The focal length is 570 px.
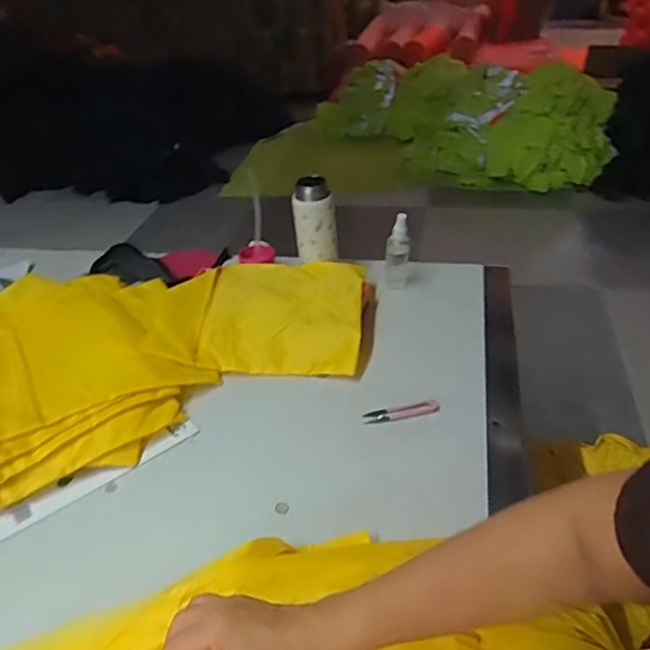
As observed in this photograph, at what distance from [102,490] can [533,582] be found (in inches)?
21.26

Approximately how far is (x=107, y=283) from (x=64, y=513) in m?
0.43

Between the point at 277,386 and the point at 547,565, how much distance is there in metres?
0.51

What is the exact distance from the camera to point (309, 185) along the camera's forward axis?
3.196 feet

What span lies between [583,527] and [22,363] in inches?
30.81

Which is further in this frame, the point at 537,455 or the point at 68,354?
the point at 537,455

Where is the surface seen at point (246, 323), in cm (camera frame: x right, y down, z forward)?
(-12.3, 0.0, 90.4)

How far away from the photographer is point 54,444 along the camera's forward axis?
712 millimetres

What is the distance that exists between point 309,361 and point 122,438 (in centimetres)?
28.2

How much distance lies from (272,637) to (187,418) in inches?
18.16

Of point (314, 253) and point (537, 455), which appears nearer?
point (314, 253)

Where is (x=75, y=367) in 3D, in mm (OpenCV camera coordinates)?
(-359, 63, 825)

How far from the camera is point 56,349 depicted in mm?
857

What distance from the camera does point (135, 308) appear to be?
94.5cm

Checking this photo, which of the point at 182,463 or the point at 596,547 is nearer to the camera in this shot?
the point at 596,547

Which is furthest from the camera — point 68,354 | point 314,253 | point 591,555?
point 314,253

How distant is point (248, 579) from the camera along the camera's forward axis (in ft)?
1.63

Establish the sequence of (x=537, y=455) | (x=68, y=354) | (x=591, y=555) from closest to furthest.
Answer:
1. (x=591, y=555)
2. (x=68, y=354)
3. (x=537, y=455)

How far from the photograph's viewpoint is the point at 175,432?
2.540 ft

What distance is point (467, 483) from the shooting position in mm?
654

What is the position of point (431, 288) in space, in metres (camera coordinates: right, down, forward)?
(0.192, -0.064, 1.036)

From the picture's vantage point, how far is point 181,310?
942mm

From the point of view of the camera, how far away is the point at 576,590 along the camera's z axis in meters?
0.36
